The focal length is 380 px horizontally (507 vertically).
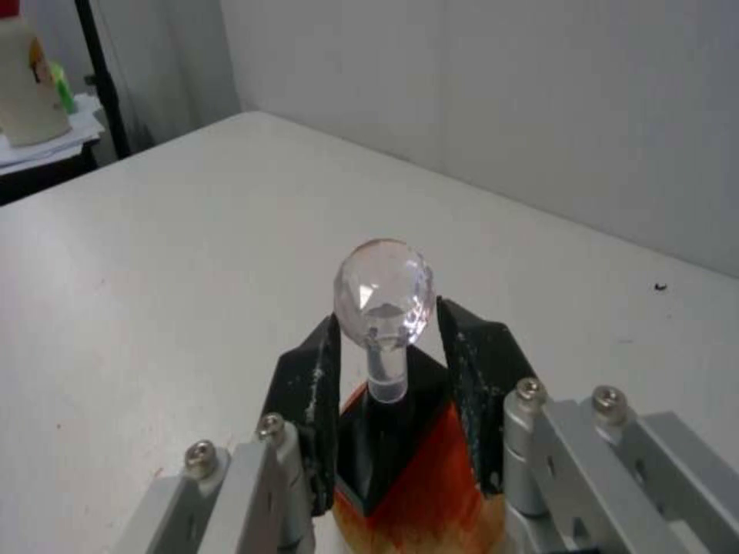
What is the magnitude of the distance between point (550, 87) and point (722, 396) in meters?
0.170

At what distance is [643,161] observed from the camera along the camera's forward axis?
9.33 inches

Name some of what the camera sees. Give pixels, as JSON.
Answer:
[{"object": "stamp", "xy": [383, 370]}]

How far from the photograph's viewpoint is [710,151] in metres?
0.215

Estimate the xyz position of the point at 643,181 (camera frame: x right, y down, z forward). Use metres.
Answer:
(0.178, -0.048, 0.241)

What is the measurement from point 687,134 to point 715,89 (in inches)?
0.78

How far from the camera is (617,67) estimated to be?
230mm

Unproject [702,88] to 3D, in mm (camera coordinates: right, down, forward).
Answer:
(189, -81, 210)

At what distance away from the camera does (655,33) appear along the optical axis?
0.218m

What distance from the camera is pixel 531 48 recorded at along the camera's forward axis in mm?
260

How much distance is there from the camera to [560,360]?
19.5cm

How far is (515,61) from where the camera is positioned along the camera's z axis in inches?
10.64

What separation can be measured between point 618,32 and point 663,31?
0.88 inches

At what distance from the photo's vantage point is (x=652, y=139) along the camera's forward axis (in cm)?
23.0

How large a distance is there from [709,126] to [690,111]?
11mm
